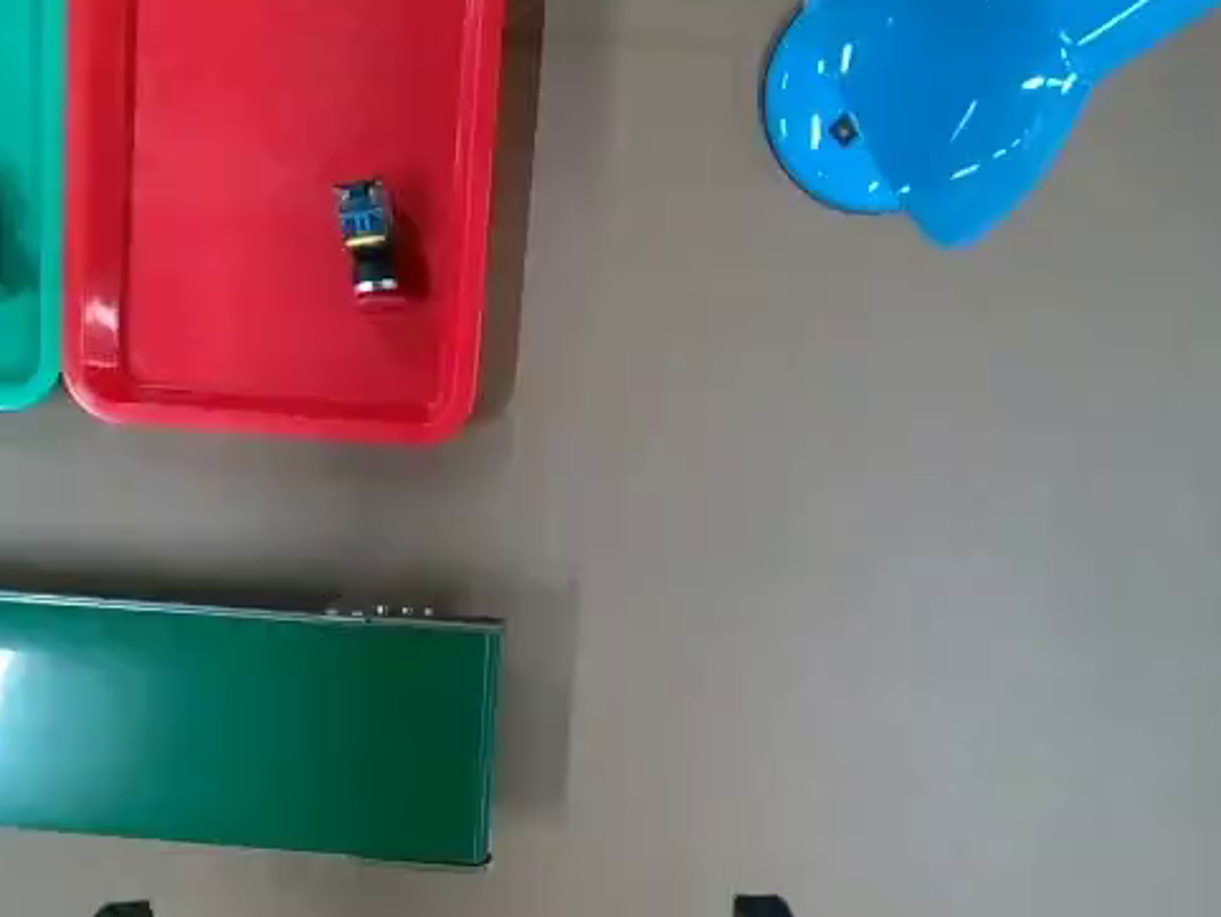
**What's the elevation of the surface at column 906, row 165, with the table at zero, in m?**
0.304

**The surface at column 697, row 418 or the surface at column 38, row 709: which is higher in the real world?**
surface at column 38, row 709

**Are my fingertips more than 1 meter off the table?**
no

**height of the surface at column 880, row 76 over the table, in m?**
0.301

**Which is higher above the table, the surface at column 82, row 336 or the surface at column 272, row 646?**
surface at column 272, row 646

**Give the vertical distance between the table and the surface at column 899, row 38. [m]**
0.300

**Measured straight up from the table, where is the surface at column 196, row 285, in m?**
0.000

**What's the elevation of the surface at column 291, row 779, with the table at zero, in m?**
0.072

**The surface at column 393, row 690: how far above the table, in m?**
0.070

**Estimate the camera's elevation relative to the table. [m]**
0.651

